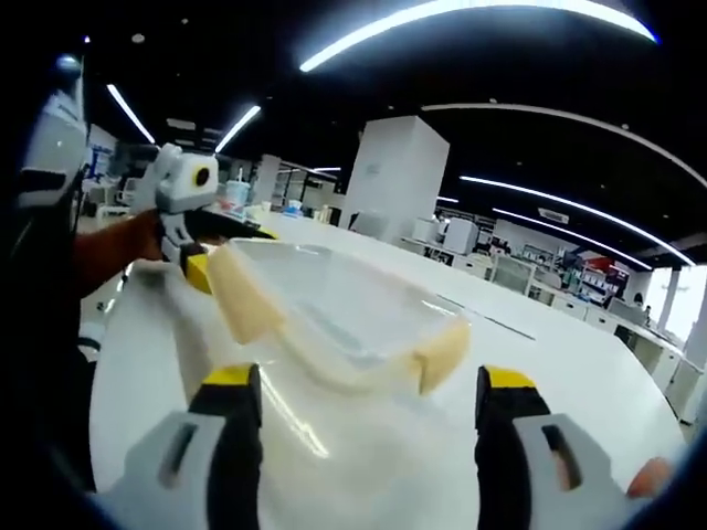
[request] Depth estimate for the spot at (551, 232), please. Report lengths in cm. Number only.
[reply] 474.9
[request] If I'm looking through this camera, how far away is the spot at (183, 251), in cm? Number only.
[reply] 16.9
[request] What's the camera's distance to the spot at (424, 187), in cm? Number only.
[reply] 341.2
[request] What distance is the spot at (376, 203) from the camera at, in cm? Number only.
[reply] 330.4
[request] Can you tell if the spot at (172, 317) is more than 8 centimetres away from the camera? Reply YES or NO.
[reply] YES
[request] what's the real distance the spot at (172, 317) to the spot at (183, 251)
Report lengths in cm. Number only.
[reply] 6.7
